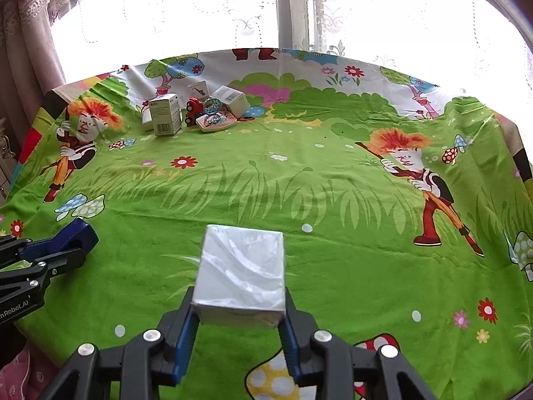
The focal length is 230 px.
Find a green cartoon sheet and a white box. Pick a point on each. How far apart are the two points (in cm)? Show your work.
Green cartoon sheet: pixel (388, 181), depth ≈ 24.0 cm
White box: pixel (239, 282), depth ≈ 9.4 cm
Offset in the image plane ≈ 20.8 cm
Depth offset = 24.0 - 9.4 = 14.6 cm
Straight-line distance = sqrt(offset in the image plane^2 + depth offset^2) = sqrt(20.8^2 + 14.6^2) = 25.4 cm
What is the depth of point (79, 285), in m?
0.173
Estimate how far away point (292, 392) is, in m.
0.112
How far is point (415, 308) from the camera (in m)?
0.133
